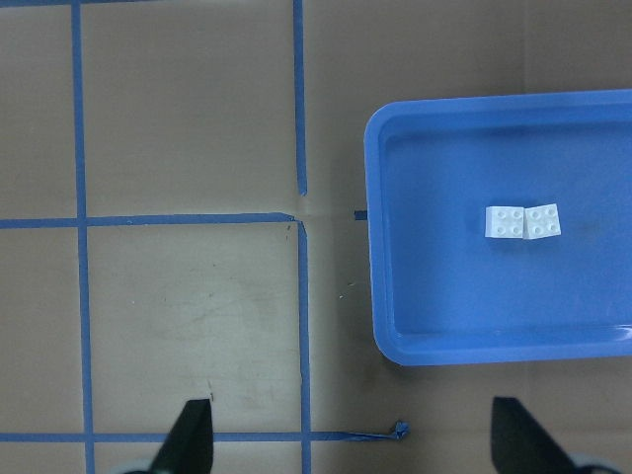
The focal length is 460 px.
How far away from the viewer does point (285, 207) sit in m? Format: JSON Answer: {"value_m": 0.495}
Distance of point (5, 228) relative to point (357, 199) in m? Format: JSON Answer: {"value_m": 0.391}
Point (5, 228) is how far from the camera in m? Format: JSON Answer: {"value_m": 0.504}
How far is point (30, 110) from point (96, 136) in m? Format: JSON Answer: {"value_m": 0.080}
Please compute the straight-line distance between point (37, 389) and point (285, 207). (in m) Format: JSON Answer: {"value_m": 0.344}
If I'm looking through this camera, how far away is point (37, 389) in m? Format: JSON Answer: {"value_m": 0.507}
